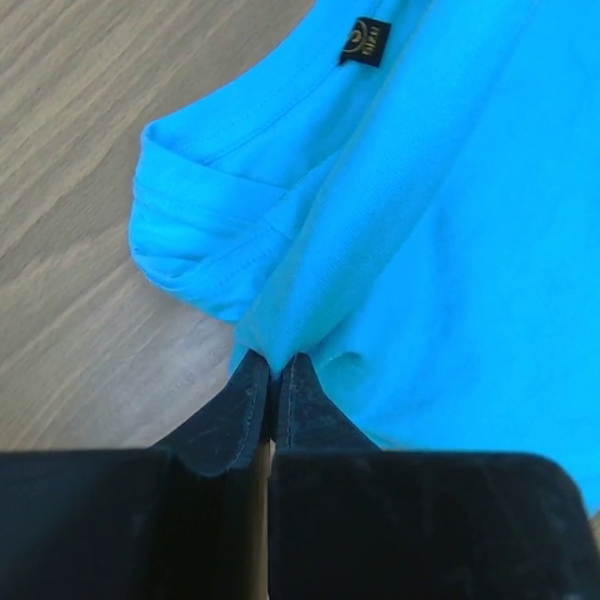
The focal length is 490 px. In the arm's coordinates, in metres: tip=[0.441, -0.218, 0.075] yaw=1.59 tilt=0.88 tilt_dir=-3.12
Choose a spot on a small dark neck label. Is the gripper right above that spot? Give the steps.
Small dark neck label: at (366, 40)
Where the gripper would land: (287, 345)
Error right in the image ≈ 0.032 m
Error up in the image ≈ 0.118 m
Image right, in the arm's axes = (cos(yaw), sin(yaw)) = (cos(1.59), sin(1.59)) = (-0.019, 1.000)
Image up, in the arm's axes = (-sin(yaw), cos(yaw)) = (-1.000, -0.019)
Move = error right * image right + error up * image up = 0.032 * (-0.019, 1.000) + 0.118 * (-1.000, -0.019) = (-0.119, 0.030) m
Goal = tip + move = (0.441, -0.218) + (-0.119, 0.030) = (0.322, -0.188) m
Distance to move = sqrt((-0.119)^2 + 0.030^2) = 0.123 m
Lined up (within 0.02 m)? 0.123 >= 0.02, so no
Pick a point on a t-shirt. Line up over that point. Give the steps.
T-shirt: at (455, 221)
Where the gripper would land: (287, 345)
Error right in the image ≈ 0.063 m
Error up in the image ≈ 0.047 m
Image right, in the arm's axes = (cos(yaw), sin(yaw)) = (cos(1.59), sin(1.59)) = (-0.019, 1.000)
Image up, in the arm's axes = (-sin(yaw), cos(yaw)) = (-1.000, -0.019)
Move = error right * image right + error up * image up = 0.063 * (-0.019, 1.000) + 0.047 * (-1.000, -0.019) = (-0.048, 0.062) m
Goal = tip + move = (0.441, -0.218) + (-0.048, 0.062) = (0.393, -0.156) m
Distance to move = sqrt((-0.048)^2 + 0.062^2) = 0.078 m
Lined up already (within 0.02 m)? 0.078 >= 0.02, so no
